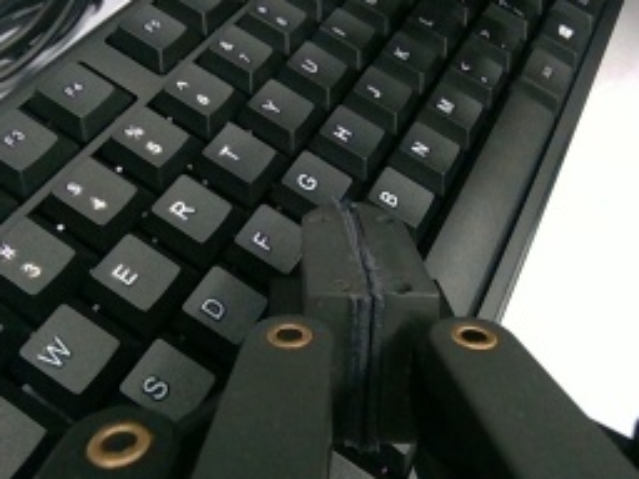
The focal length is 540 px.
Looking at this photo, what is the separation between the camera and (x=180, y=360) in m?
0.106

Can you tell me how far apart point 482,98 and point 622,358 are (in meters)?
0.081

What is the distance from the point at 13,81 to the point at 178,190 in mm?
71

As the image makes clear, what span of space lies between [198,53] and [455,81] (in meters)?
0.075

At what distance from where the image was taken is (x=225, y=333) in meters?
0.110

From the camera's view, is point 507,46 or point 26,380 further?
point 507,46

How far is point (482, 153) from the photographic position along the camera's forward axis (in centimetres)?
15.0

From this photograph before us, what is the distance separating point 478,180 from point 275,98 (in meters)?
0.058

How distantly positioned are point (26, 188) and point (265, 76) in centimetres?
6.8

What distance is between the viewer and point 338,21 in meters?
0.159

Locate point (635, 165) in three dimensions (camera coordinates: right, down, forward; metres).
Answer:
(0.107, -0.025, 0.185)

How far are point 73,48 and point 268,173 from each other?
0.062 meters

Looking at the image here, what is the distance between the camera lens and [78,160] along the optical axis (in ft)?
0.400

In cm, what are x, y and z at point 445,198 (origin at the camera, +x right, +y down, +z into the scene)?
(3.3, -1.1, 14.5)

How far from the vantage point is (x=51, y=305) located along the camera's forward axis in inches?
4.20

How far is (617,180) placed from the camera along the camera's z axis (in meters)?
0.180

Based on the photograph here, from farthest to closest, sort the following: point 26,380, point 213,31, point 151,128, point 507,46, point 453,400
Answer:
point 507,46 > point 213,31 > point 151,128 > point 26,380 > point 453,400

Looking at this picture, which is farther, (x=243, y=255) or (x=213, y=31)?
(x=213, y=31)

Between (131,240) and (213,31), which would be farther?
(213,31)

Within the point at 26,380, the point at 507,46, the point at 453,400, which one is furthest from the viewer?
the point at 507,46

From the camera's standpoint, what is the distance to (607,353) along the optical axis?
0.489 ft

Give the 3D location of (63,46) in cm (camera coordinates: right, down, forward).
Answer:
(-7.8, -5.9, 15.9)

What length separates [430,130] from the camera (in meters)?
0.148
